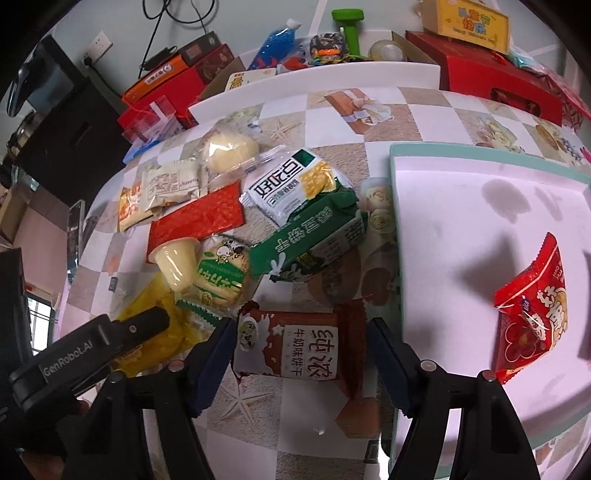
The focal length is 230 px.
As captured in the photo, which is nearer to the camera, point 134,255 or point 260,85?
point 134,255

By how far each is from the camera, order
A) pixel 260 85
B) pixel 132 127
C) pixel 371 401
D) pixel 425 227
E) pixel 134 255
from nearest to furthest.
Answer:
pixel 371 401 → pixel 425 227 → pixel 134 255 → pixel 260 85 → pixel 132 127

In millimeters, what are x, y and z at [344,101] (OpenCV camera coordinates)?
(54, -192, 222)

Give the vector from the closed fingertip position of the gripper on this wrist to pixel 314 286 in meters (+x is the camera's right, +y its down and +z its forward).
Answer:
(0.009, -0.018, 0.030)

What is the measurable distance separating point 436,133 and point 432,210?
105mm

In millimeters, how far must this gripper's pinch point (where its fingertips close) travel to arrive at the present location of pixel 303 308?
26

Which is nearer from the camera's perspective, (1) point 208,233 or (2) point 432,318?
(2) point 432,318

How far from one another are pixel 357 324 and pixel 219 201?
0.562 ft

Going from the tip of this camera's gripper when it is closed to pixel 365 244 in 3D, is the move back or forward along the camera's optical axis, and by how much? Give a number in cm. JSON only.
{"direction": "forward", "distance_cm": 3.2}

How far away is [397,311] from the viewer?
13.7cm

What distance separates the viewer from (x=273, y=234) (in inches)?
5.44

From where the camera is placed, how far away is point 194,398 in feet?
0.202

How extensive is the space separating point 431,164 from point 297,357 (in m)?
0.183

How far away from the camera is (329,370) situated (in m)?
0.108

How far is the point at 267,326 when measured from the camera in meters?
0.124

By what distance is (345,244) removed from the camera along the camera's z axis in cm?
14.9

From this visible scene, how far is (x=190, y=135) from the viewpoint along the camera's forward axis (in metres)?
0.282

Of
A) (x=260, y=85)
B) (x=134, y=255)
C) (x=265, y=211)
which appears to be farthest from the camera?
(x=260, y=85)

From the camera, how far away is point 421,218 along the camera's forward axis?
0.153m

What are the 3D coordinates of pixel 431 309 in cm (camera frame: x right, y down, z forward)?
(8.6, 3.2, 12.8)

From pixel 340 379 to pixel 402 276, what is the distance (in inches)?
2.64

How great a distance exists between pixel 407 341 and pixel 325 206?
0.322 ft

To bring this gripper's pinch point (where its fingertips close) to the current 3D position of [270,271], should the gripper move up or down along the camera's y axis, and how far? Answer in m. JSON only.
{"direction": "up", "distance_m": 0.030}

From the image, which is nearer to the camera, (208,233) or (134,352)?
(134,352)

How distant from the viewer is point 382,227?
16.3 centimetres

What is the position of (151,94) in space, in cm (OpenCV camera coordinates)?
(-35.2, -39.5, 34.4)

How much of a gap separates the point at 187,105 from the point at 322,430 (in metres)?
0.601
